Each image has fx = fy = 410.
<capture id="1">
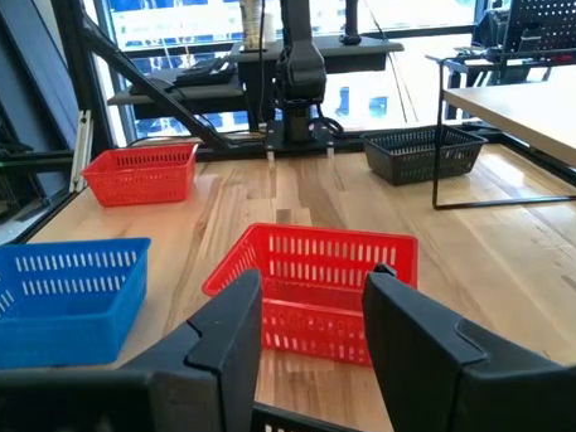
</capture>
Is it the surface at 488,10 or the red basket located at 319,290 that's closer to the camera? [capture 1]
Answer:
The red basket located at 319,290
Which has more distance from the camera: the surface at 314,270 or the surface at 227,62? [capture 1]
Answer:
The surface at 227,62
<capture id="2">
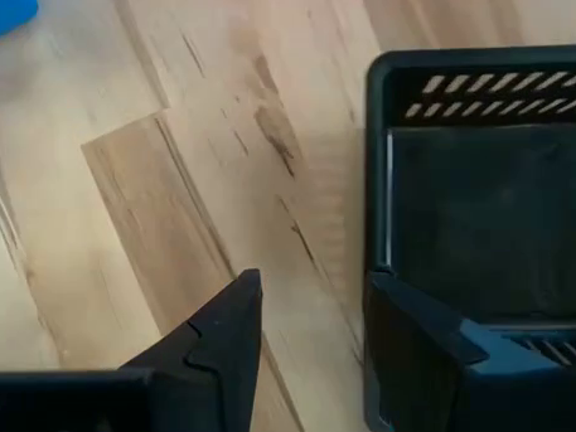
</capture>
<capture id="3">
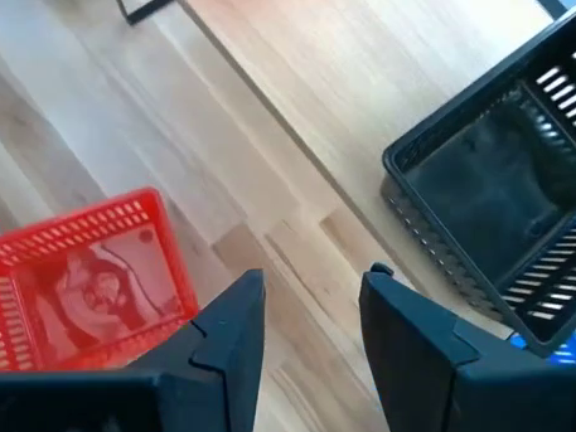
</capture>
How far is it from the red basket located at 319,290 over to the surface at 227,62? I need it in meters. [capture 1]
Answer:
About 0.958 meters
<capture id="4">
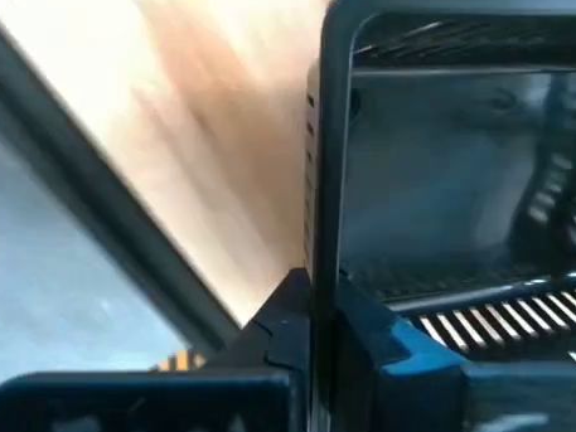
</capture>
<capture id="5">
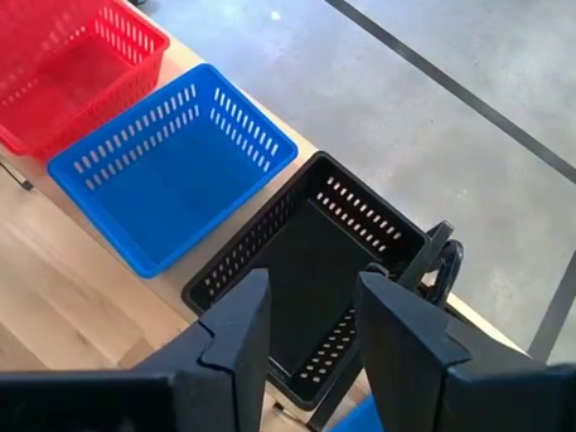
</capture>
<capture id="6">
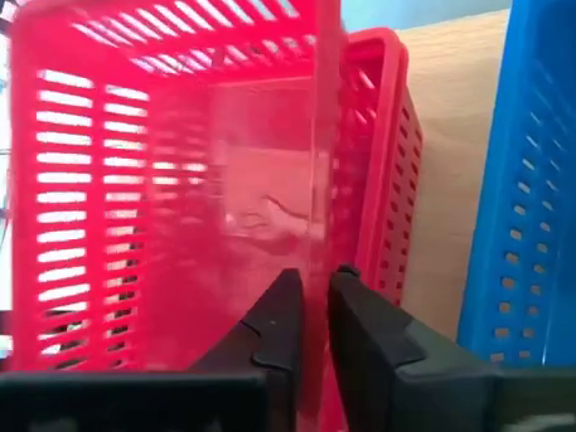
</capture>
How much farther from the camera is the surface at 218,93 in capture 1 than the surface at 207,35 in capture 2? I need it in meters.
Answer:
0.904 meters
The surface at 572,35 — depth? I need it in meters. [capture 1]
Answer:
About 2.092 meters
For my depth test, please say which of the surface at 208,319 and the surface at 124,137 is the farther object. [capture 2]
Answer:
The surface at 124,137
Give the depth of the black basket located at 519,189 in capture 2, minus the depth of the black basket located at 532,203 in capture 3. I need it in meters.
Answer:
-0.089 meters
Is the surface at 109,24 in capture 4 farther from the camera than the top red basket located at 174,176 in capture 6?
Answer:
No
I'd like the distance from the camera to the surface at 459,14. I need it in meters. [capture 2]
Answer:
About 0.158 meters
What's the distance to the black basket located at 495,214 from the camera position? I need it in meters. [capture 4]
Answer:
About 0.157 meters
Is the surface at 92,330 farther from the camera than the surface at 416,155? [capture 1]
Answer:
No
